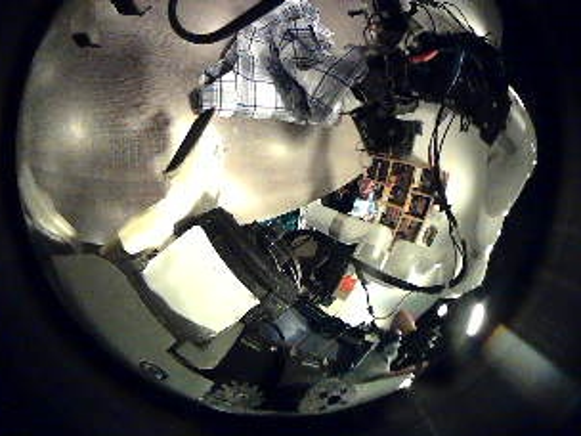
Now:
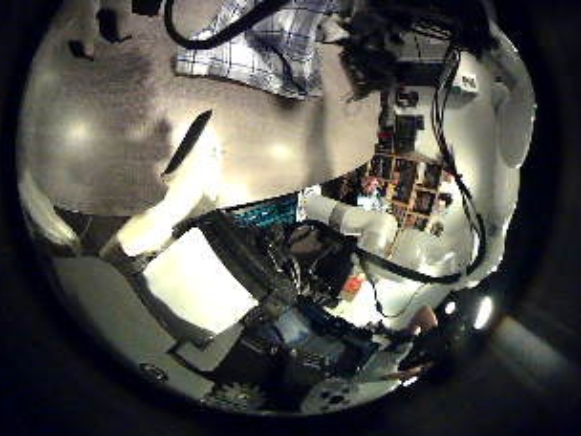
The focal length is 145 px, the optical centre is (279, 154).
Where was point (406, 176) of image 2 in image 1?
[402, 180]
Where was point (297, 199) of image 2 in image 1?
[299, 211]
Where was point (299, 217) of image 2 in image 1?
[300, 224]
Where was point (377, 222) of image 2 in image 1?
[373, 235]
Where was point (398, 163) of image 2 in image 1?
[395, 167]
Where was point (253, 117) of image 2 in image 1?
[264, 147]
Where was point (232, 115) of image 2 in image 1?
[246, 148]
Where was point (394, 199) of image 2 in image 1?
[390, 202]
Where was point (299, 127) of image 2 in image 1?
[305, 150]
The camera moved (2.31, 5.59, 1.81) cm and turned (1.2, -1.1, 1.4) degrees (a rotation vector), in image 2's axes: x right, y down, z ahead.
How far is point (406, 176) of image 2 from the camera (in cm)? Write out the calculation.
In image 1: (402, 180)
Lens distortion: too large to triangulate
Estimated depth ≈ 175.8 cm
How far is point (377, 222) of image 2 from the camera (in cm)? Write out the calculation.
In image 1: (373, 235)
Lens distortion: too large to triangulate
Estimated depth ≈ 31.9 cm
